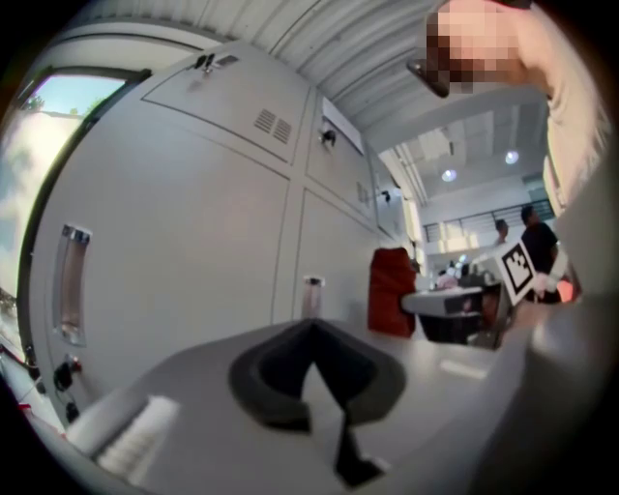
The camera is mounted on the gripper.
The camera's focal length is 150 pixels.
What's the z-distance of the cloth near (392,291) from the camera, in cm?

Close to 16.0 cm.

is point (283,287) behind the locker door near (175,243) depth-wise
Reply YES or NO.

YES.

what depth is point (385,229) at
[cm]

It's about 48.1 cm away.

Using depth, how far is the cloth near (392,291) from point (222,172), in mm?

It comes to 254 mm.

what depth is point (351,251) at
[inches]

12.3 in.

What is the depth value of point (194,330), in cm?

It's 11.1 cm away.

